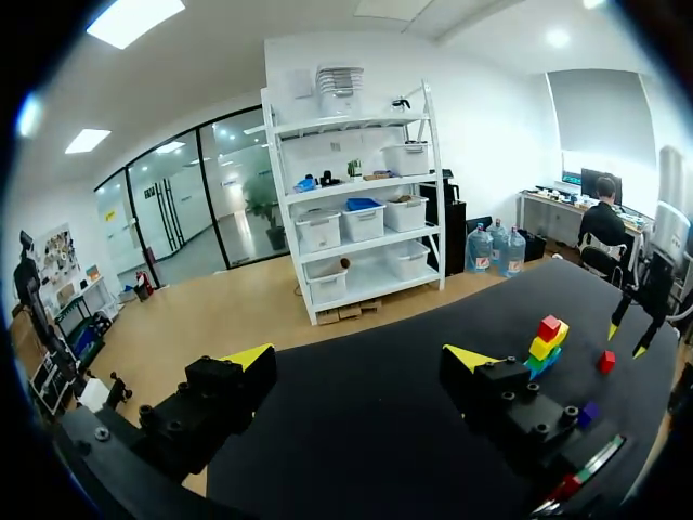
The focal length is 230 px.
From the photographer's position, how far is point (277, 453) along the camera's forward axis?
0.809 feet

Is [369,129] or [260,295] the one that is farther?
[260,295]

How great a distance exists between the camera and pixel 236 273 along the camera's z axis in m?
2.867

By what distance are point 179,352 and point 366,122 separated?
2.440 metres

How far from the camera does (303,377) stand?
39.9 centimetres

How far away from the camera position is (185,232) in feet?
8.642

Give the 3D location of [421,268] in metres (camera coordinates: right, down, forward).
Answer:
(0.532, 0.027, 1.824)

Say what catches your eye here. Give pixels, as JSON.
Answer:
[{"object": "loose red cube", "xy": [605, 360]}, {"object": "purple cube", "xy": [588, 415]}]

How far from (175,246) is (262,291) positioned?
6.009 ft

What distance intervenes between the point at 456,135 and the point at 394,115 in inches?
40.57

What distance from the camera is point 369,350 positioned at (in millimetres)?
452

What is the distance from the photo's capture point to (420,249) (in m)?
1.850

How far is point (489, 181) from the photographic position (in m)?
2.161

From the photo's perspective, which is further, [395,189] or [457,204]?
[395,189]

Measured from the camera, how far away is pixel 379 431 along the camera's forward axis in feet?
0.916

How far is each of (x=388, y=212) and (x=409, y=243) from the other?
383 mm

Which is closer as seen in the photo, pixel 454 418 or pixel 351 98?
pixel 454 418

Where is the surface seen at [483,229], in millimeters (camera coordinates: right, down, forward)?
(1357, -383, 2162)
